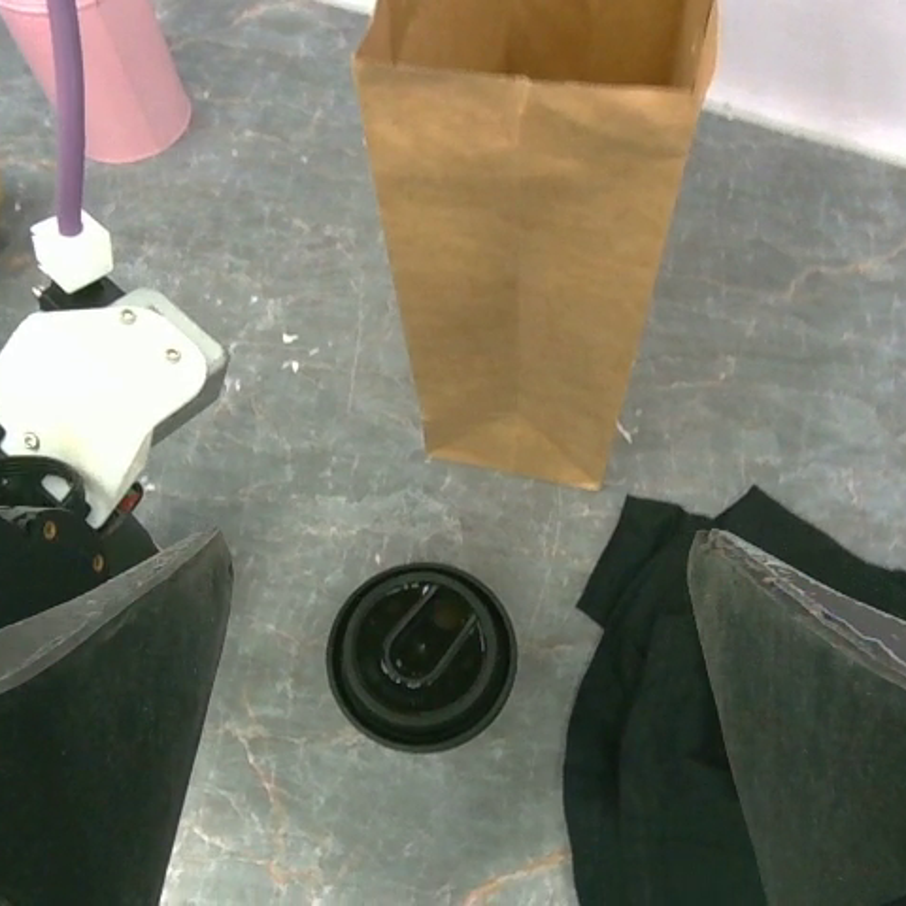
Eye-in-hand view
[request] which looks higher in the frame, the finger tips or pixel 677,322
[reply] Pixel 677,322.
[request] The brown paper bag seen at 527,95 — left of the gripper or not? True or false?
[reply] False.
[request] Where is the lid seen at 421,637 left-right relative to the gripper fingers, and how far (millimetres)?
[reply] 19 millimetres to the left.
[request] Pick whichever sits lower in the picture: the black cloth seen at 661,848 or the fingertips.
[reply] The black cloth seen at 661,848.
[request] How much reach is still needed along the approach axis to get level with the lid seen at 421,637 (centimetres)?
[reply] 9.1 centimetres.
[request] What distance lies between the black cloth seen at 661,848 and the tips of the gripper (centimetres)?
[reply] 31.0 centimetres.
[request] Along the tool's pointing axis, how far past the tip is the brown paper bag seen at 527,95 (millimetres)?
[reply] 183 millimetres.
